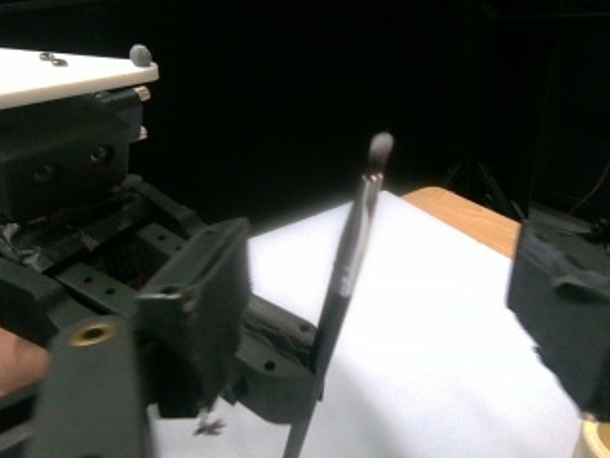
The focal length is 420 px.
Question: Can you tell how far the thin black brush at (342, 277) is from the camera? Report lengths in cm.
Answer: roughly 9 cm

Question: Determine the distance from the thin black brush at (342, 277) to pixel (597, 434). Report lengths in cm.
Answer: roughly 15 cm

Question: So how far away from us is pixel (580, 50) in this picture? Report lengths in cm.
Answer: roughly 126 cm

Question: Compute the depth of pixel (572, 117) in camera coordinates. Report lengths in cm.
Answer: roughly 136 cm

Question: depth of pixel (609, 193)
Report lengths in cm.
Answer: roughly 137 cm

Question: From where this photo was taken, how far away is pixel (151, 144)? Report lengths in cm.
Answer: roughly 107 cm

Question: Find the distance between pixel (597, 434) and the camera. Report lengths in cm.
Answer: roughly 16 cm

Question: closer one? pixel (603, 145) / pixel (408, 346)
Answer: pixel (408, 346)

